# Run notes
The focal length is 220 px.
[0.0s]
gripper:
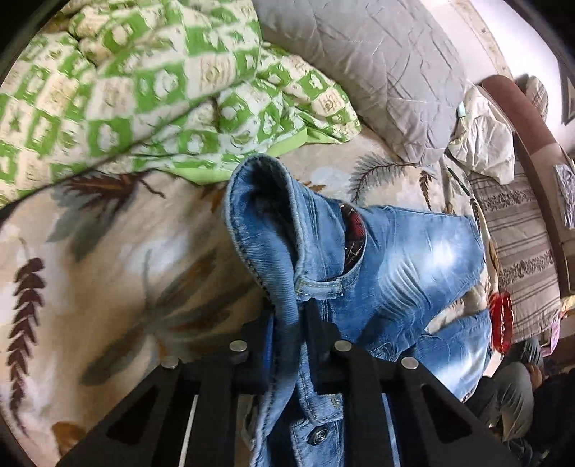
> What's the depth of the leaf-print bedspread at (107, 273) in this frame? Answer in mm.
141
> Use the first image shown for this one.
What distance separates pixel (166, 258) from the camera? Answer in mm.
168
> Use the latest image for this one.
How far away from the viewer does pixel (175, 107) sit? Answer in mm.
142
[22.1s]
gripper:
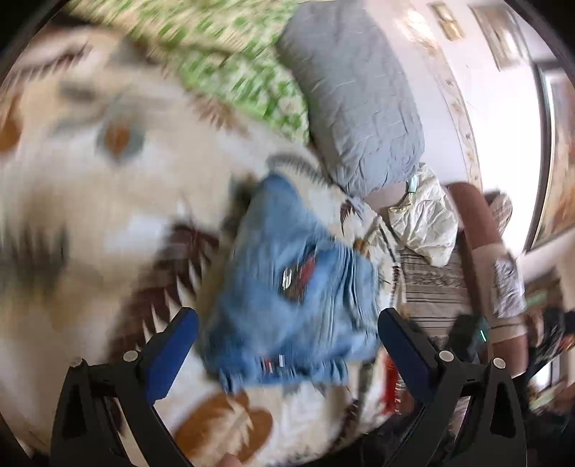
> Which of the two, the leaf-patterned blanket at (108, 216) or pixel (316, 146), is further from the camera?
pixel (316, 146)
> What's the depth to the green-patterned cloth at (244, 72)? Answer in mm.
303
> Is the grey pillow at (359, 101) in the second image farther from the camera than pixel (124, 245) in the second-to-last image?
yes
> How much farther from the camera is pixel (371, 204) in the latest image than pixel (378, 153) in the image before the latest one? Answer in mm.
382
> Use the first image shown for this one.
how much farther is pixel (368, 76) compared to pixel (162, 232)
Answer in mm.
65
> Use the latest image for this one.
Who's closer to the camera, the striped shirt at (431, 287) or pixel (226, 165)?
pixel (226, 165)
